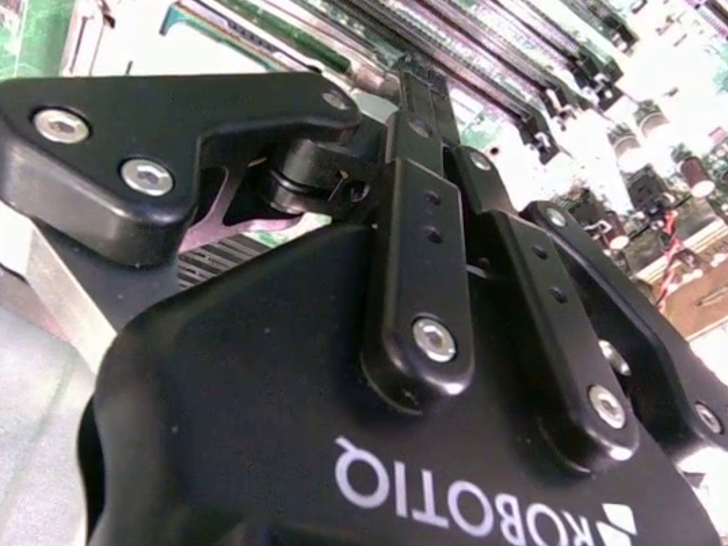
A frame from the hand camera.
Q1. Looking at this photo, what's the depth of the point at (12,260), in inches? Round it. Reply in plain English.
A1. The z-distance from the camera to the point at (12,260) is 3 in.

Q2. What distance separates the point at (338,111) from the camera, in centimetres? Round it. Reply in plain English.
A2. From the viewpoint of this photo, the point at (338,111) is 11 cm away.

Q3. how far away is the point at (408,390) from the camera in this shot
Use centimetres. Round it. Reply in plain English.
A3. Looking through the camera, the point at (408,390) is about 6 cm away.

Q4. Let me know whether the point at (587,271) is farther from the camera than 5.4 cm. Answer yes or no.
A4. Yes.

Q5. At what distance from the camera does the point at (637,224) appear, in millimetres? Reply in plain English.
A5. The point at (637,224) has a depth from the camera of 187 mm.

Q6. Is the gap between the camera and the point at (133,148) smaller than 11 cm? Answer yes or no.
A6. Yes.

